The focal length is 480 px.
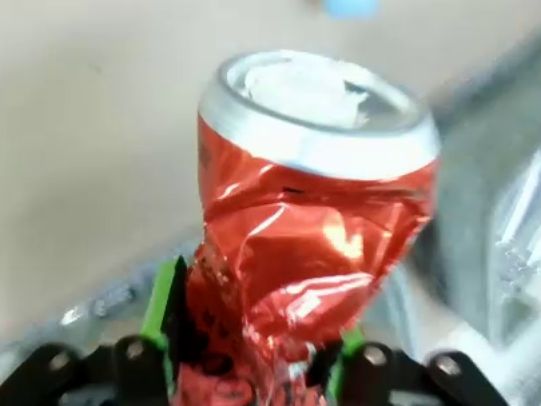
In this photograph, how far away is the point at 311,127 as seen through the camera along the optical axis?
0.304ft

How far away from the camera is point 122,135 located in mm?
288

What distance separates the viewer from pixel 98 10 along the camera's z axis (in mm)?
254

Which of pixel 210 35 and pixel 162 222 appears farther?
pixel 162 222

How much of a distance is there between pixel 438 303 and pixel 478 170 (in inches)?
8.47

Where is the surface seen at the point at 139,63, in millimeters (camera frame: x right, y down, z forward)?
(-78, -84, 276)

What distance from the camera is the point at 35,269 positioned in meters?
0.297

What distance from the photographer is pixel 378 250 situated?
10.3 centimetres

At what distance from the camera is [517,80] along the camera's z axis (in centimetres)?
35.7

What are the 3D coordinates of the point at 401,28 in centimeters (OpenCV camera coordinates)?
(10.0, -12.8, 33.8)

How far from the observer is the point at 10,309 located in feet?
0.982

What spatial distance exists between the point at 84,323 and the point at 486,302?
0.985 feet

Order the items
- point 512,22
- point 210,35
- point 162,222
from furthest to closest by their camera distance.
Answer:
point 512,22 → point 162,222 → point 210,35

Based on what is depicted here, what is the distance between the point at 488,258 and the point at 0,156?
0.324 metres

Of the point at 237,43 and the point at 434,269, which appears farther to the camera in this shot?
the point at 434,269

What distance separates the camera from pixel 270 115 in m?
0.093

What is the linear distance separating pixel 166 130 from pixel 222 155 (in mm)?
210

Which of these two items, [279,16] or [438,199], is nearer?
[279,16]

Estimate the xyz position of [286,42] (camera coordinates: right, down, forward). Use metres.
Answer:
(0.012, -0.106, 0.308)

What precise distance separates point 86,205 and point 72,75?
8.4 cm

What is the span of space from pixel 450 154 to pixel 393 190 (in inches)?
9.86

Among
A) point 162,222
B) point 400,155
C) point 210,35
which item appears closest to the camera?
point 400,155

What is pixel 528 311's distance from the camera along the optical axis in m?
0.427
